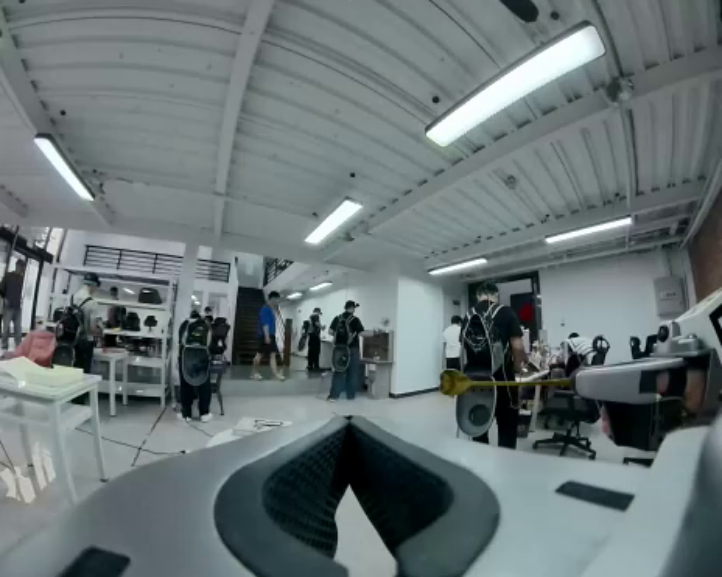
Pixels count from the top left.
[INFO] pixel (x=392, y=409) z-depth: 353.9 cm
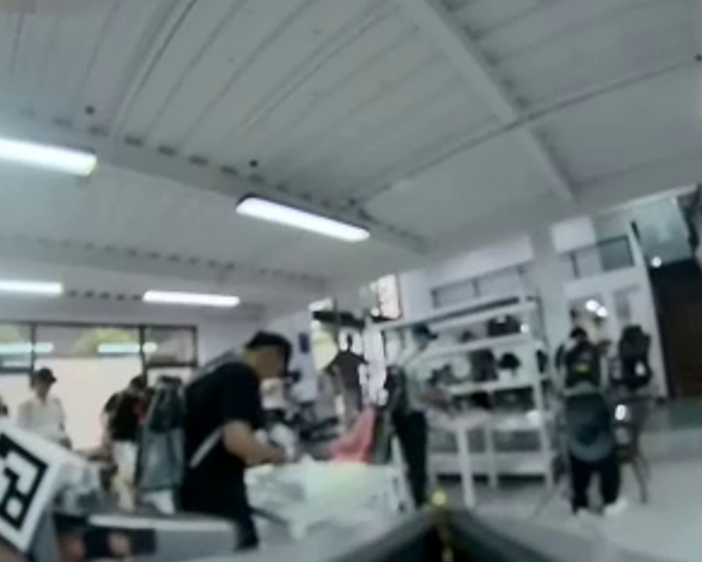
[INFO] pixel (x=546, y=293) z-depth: 342.2 cm
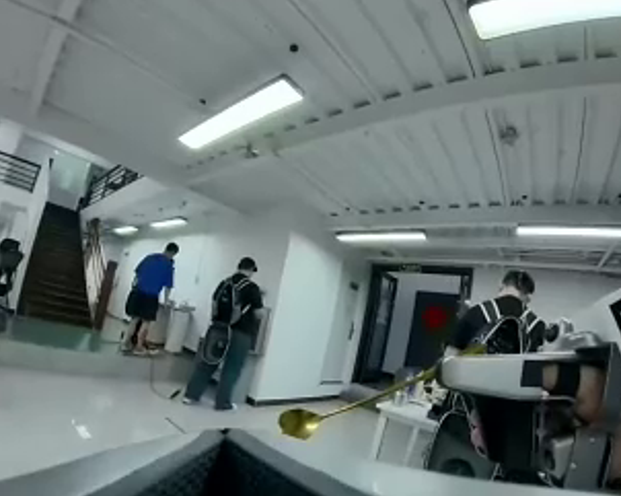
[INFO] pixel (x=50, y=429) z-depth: 147.1 cm
